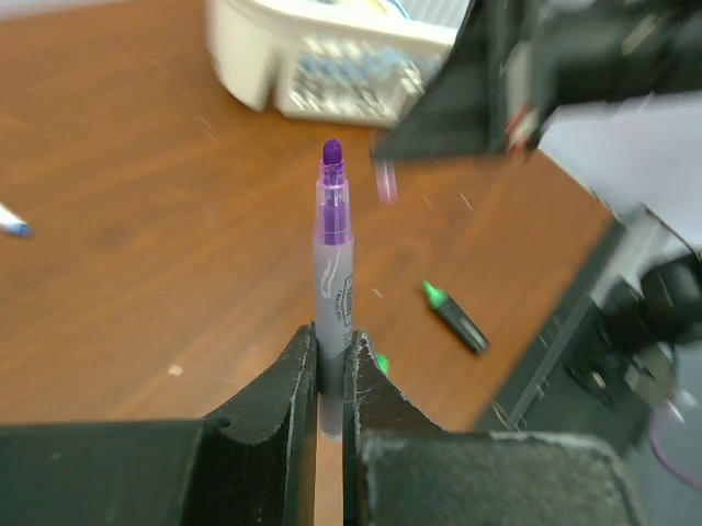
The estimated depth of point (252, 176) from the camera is 49.1 cm.
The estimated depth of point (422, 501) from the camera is 3.1 cm.
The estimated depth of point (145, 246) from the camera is 40.9 cm.
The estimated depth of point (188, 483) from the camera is 3.9 cm.
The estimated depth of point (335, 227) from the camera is 10.7 cm.
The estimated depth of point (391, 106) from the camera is 57.7 cm.
